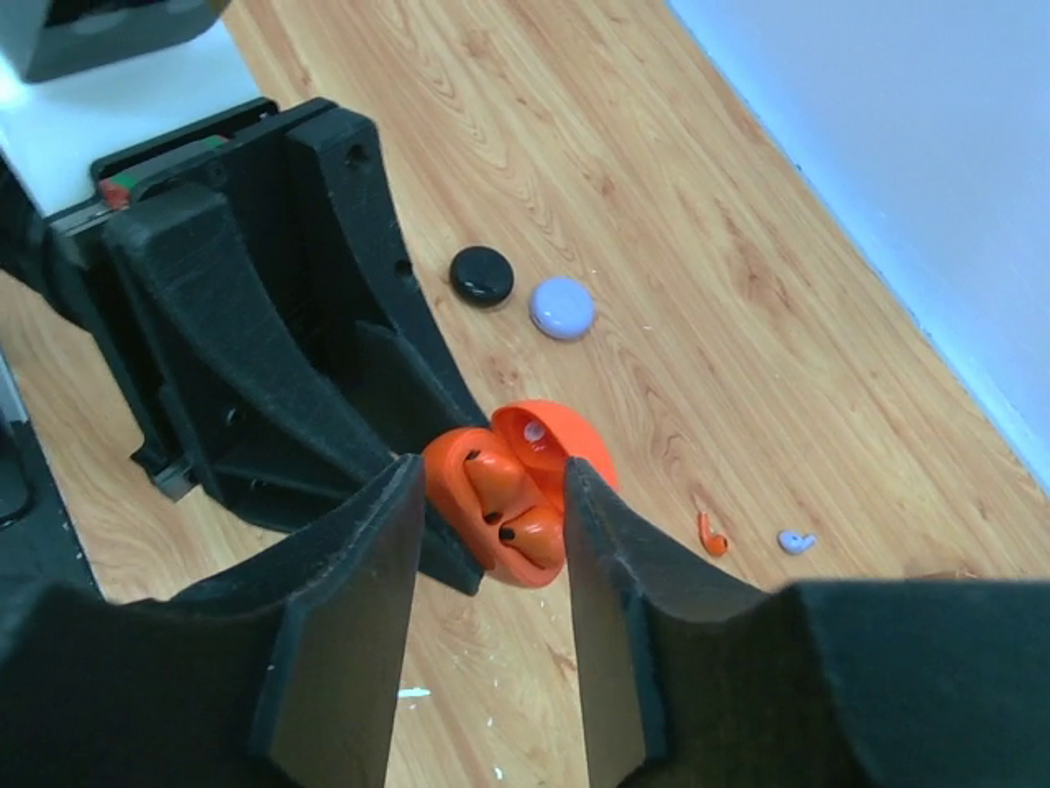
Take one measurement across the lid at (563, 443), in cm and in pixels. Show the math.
Actual size ~ 2.0 cm
Endpoints: (529, 471), (588, 423)
Apparent size = sqrt((588 - 529)**2 + (471 - 423)**2) = 76 px
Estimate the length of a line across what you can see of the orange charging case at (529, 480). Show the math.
Actual size ~ 4.4 cm
Endpoints: (462, 535), (595, 428)
Apparent size = sqrt((595 - 462)**2 + (535 - 428)**2) = 171 px
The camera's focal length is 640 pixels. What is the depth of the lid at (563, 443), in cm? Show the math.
Distance = focal length * actual size / apparent size = 640 * 2.0 / 76 = 16.8 cm
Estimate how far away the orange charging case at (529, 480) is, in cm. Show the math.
Distance = focal length * actual size / apparent size = 640 * 4.4 / 171 = 16.5 cm
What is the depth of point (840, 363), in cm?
58.3
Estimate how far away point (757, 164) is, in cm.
66.8
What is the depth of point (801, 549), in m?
0.478
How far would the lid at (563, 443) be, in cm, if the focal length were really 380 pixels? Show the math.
Distance = focal length * actual size / apparent size = 380 * 2.0 / 76 = 10.0 cm
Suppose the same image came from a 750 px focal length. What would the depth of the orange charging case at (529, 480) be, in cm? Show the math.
Distance = focal length * actual size / apparent size = 750 * 4.4 / 171 = 19.3 cm
